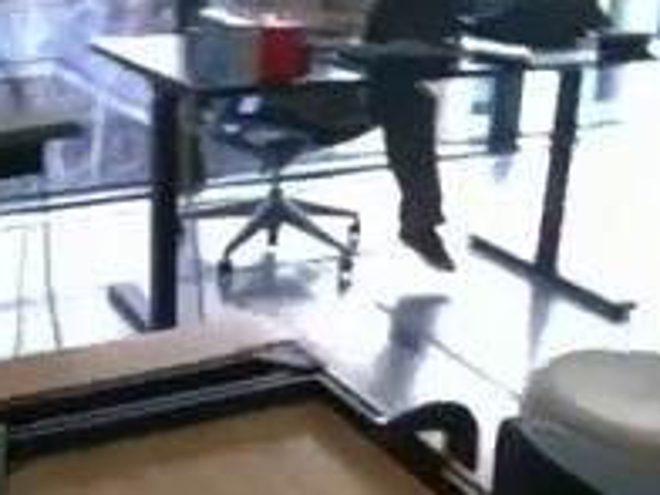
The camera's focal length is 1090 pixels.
Depth to the spot at x=116, y=372, please. (Unit: centimeters) Format: JSON -> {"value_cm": 96}
Compute the depth of the spot at x=220, y=166 in camera coordinates. (Unit: centimeters) Format: JSON -> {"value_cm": 364}
How distant is the spot at x=651, y=126 from the spot at x=220, y=166? (Unit: centimeters) Format: JSON -> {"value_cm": 259}
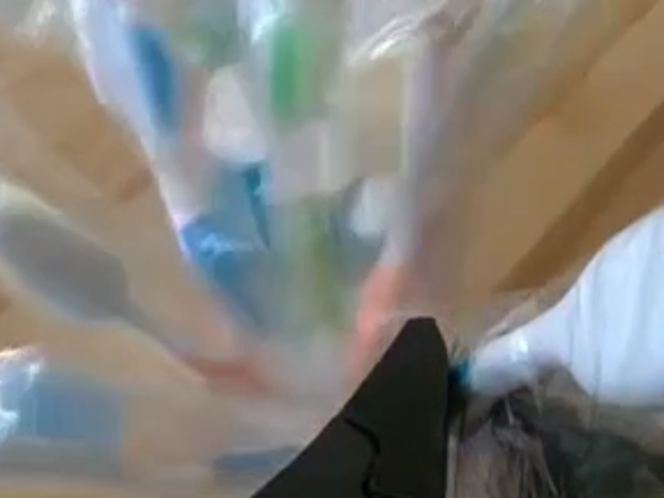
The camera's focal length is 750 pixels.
Depth to the spot at x=515, y=56, please. (Unit: centimeters) Format: JSON -> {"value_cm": 35}
Compute the depth of the spot at x=658, y=372 in camera coordinates. (Unit: centimeters) Format: JSON -> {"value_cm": 7}
How distant is the spot at x=31, y=349 from the spot at x=625, y=413? (Unit: centimeters) Format: JSON -> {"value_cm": 24}
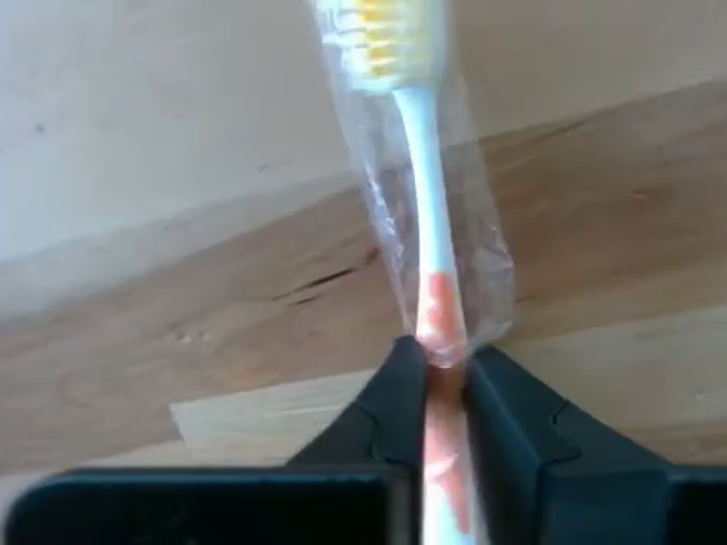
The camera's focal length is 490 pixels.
Depth to the spot at x=582, y=395, please. (Unit: centimeters) Format: JSON -> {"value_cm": 8}
Compute the depth of the spot at x=330, y=341 in camera coordinates. (Unit: centimeters) Format: JSON -> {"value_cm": 8}
How distant is the spot at x=582, y=395 from the spot at x=252, y=58? (Unit: centimeters) Format: JSON -> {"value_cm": 7}
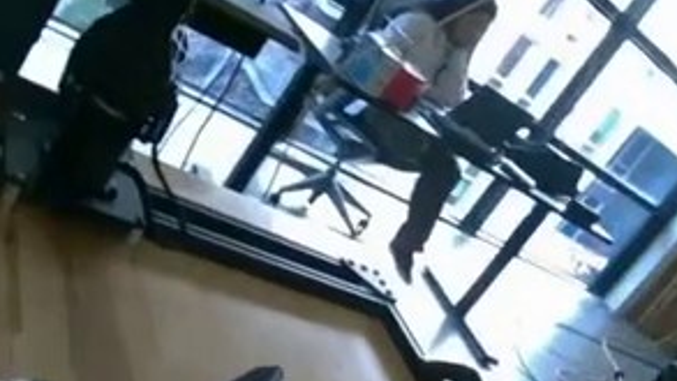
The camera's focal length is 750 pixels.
Depth to the spot at x=578, y=308, please. (Unit: centimeters) Format: JSON -> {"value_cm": 510}
Compute the depth of the spot at x=523, y=19 in camera coordinates. (Unit: centimeters) Format: JSON -> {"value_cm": 418}
How distant is the spot at x=578, y=308 from the spot at x=8, y=95? (Unit: centimeters) Format: JSON -> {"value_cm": 490}
